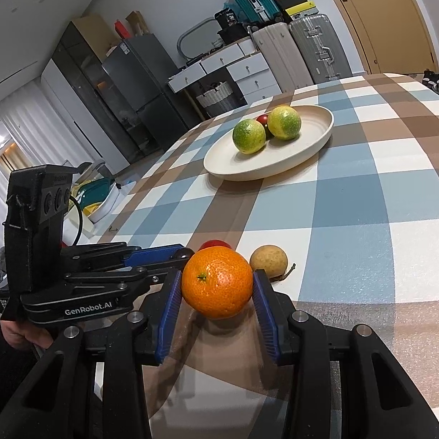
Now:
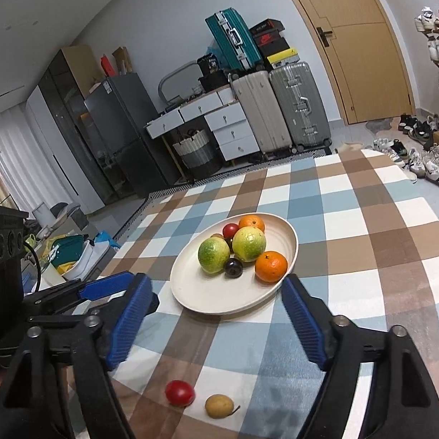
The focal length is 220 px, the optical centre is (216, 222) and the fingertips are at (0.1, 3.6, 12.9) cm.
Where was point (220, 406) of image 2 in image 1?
[268, 256]
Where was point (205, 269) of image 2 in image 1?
[241, 150]
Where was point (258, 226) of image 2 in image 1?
[291, 108]
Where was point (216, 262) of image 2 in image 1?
[252, 137]
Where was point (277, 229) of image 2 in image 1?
[310, 117]
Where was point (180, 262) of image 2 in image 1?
[214, 150]
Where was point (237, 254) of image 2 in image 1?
[273, 132]
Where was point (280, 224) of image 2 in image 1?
[313, 112]
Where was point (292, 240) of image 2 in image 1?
[327, 120]
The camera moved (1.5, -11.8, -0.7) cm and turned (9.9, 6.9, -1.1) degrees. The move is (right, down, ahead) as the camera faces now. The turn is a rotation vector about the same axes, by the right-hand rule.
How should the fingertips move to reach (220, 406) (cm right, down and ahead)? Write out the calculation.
In image 1: (268, 256)
Lens distortion: too large to triangulate
Depth by eye ≈ 14.5 cm
Right of the camera ≈ 0.3 cm
Down from the camera ≈ 16.5 cm
Offset = (right, down, depth) - fingertips = (0.3, 16.5, 14.5) - (0.1, 3.6, 12.9) = (0.2, 12.9, 1.6) cm
Is that point where the fingertips would close? no
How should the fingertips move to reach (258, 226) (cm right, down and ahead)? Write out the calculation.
In image 1: (291, 108)
Lens distortion: too large to triangulate
Depth by eye ≈ 33.4 cm
Right of the camera = (x - centre x) · depth / focal length = (258 - 216) · 33.4 / 220 = 6.4 cm
Down from the camera = (y - centre y) · depth / focal length = (226 - 222) · 33.4 / 220 = 0.6 cm
Offset = (right, down, depth) - fingertips = (6.4, 0.6, 33.4) - (0.1, 3.6, 12.9) = (6.3, -3.0, 20.5) cm
Is that point where the fingertips would close? no
